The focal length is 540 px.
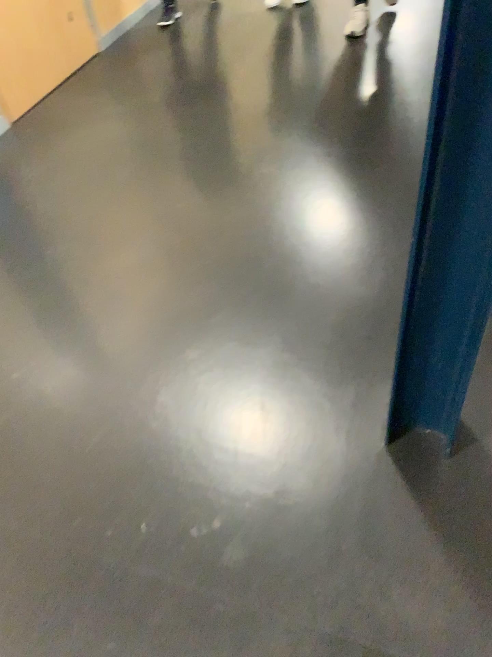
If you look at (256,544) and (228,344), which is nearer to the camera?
(256,544)

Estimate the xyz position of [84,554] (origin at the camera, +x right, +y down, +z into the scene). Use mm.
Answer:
(-385, 558, 1306)

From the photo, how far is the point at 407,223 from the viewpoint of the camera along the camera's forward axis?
2.06 metres

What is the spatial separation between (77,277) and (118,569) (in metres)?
1.12

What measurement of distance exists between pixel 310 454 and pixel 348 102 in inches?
79.2

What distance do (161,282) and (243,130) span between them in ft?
3.68

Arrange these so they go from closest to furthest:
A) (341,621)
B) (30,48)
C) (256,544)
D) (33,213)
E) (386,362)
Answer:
1. (341,621)
2. (256,544)
3. (386,362)
4. (33,213)
5. (30,48)

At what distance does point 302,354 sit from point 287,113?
1.60 m

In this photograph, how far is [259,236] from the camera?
6.86 feet

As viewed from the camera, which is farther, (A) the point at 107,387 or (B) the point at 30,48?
(B) the point at 30,48

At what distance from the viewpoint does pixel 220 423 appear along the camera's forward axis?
1.52 meters

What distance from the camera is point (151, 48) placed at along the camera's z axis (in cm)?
360

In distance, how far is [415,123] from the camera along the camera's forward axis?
260cm

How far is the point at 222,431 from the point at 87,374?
0.49 metres

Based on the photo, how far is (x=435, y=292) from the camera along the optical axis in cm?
107

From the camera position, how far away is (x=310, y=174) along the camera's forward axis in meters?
2.35

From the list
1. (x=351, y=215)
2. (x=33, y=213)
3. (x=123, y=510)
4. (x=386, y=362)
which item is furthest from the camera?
(x=33, y=213)

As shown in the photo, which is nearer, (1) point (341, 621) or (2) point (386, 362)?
(1) point (341, 621)

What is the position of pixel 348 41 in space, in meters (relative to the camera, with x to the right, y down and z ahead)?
(0.63, -1.70, 3.30)

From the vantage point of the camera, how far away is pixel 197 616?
118 centimetres

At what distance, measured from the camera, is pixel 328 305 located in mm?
1791

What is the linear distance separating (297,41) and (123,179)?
168 cm

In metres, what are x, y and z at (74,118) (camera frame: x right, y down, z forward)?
(-0.94, -1.12, 3.01)
